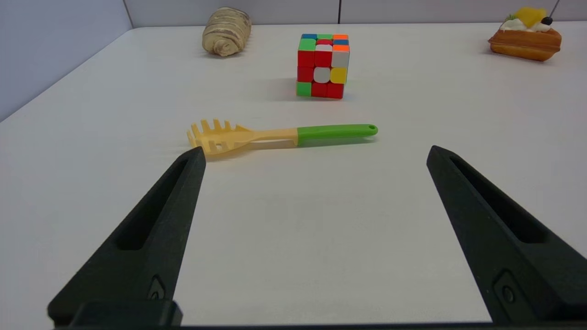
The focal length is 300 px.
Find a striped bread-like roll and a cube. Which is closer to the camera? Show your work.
Striped bread-like roll: pixel (227, 31), depth: about 43.0 cm
Cube: pixel (324, 48), depth: about 31.8 cm
Comparison: 31.8 < 43.0
Answer: cube
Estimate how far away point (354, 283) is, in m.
0.178
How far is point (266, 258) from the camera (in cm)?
19.2
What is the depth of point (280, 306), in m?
0.168
